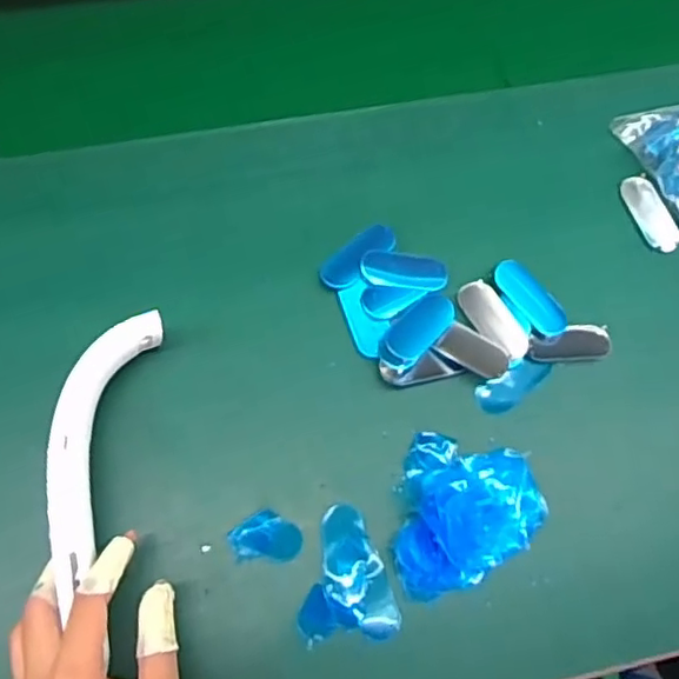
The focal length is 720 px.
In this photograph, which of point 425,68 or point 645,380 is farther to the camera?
point 425,68

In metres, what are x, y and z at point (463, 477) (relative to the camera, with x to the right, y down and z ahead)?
(0.072, 0.081, 0.426)

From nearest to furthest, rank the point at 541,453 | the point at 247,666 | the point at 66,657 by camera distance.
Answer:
the point at 66,657 < the point at 247,666 < the point at 541,453

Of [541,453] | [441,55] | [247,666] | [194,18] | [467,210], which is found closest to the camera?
[247,666]

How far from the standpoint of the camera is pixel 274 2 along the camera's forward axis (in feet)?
2.229

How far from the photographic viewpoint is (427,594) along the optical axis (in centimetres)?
41.6

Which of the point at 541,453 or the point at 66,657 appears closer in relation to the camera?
the point at 66,657

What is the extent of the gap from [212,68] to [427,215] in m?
0.308

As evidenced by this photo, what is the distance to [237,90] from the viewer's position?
69.8cm

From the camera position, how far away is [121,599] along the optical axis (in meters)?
0.391

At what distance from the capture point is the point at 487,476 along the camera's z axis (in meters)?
0.421

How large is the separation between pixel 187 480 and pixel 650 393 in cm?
29.8

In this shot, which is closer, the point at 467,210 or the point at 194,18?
the point at 467,210

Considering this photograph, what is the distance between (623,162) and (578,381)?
0.560 feet

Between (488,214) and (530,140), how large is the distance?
6.8 cm

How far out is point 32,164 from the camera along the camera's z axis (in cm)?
44.5

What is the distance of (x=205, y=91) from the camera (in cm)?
68.4

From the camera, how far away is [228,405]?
0.445 meters

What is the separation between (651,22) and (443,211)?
35.4 centimetres

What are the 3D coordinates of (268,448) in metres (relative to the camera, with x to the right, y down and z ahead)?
(-0.043, 0.067, 0.440)

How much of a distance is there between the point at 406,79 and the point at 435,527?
0.511 m

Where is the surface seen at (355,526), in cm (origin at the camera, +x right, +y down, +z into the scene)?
(1.0, 10.9, 42.5)

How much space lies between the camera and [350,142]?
497 mm
